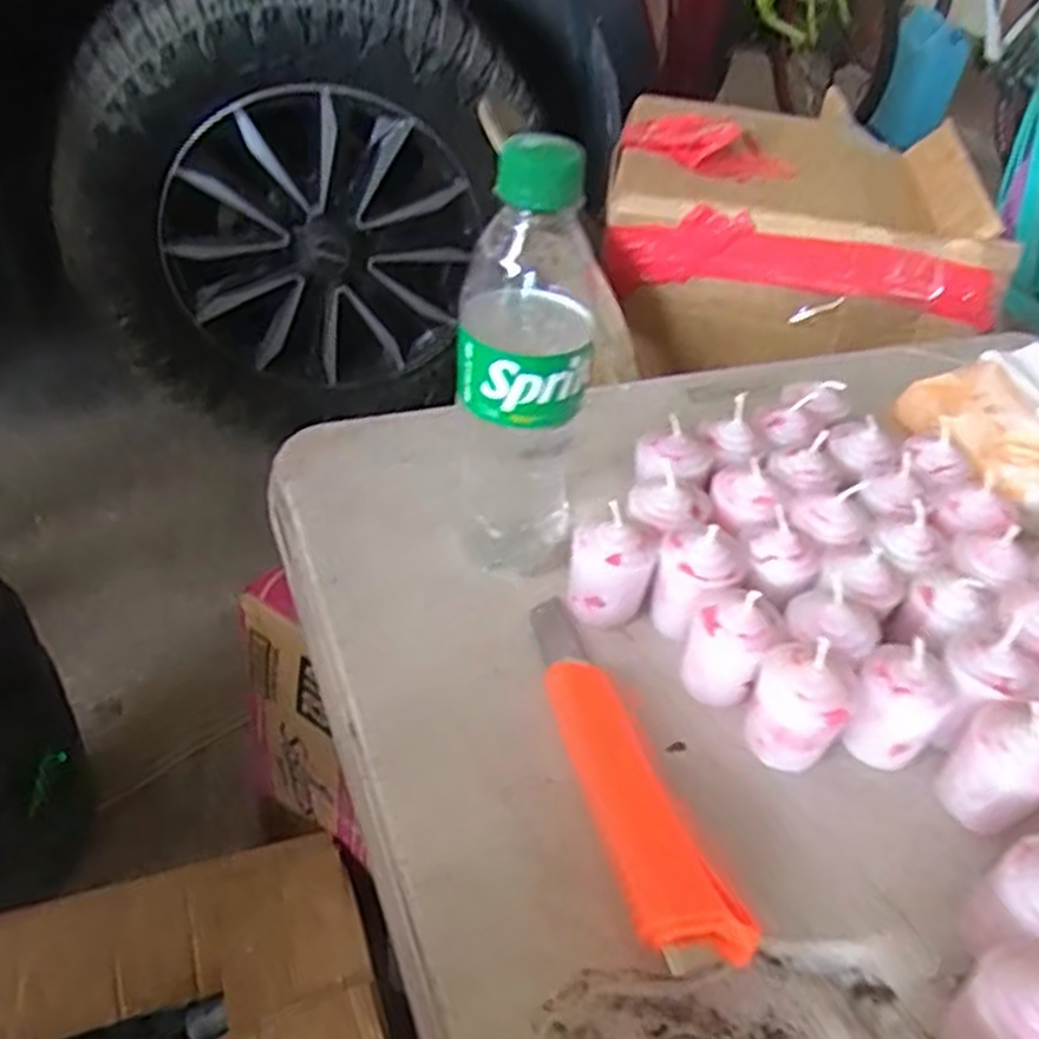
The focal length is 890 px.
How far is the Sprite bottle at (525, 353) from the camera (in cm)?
37.6
